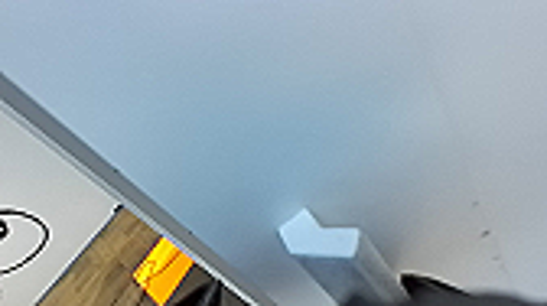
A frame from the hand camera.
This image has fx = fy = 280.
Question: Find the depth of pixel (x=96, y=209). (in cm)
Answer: Looks like 194 centimetres.

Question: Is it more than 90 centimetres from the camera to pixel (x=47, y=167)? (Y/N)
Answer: Y

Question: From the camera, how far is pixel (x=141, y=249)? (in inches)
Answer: Depth: 92 inches.

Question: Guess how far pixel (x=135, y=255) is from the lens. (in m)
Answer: I'd say 2.34 metres.

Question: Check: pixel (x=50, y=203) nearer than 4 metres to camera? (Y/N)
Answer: Y

